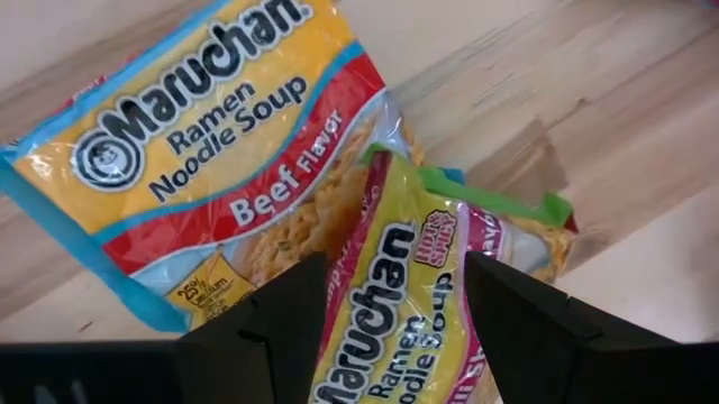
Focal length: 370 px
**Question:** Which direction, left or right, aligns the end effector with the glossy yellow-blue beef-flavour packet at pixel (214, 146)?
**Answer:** Left, that's it.

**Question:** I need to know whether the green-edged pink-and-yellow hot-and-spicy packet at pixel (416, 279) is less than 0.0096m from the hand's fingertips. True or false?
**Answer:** false

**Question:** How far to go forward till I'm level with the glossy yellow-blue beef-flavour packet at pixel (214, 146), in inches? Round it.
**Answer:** Looks like 1in.

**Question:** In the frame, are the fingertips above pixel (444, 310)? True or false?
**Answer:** True.

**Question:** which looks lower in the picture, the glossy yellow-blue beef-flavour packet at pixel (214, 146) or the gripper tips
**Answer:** The gripper tips are lower in the picture.

